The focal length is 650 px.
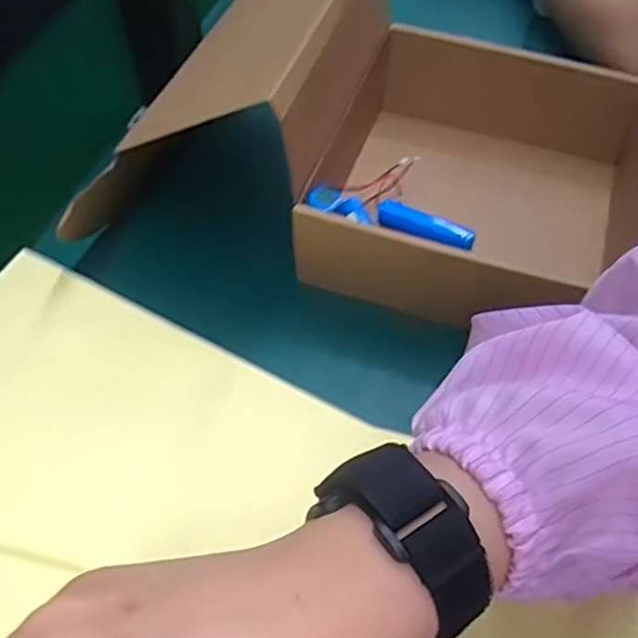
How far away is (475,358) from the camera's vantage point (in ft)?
0.790

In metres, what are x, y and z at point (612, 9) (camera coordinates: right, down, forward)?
(0.244, -0.256, 0.546)

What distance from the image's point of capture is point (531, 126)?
0.519 m

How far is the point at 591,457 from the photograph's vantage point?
19.0 cm

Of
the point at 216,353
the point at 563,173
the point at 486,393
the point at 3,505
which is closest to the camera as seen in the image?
the point at 486,393

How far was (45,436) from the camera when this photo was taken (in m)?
0.358

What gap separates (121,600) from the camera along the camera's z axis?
170 mm

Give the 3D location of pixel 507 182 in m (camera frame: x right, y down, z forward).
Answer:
(0.149, -0.107, 0.515)

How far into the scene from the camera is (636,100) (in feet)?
1.524

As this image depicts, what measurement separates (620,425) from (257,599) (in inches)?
4.65

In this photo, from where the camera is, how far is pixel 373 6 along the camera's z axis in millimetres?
456

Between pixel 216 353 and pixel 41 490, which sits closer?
pixel 41 490

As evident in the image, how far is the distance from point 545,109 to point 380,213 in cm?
16.0

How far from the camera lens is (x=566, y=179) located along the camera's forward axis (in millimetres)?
494

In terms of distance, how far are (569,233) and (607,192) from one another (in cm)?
4.1

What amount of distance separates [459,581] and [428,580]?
0.011 m

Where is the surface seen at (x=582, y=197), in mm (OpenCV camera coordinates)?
(199, -92, 491)

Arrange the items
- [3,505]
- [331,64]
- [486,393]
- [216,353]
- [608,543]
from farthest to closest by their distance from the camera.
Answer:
[331,64] > [216,353] > [3,505] > [486,393] > [608,543]

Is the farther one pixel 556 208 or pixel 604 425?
pixel 556 208

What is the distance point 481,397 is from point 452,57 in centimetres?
35.1

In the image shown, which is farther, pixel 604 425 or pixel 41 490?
pixel 41 490

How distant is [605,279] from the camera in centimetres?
28.8

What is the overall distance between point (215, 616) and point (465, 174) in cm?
44.3
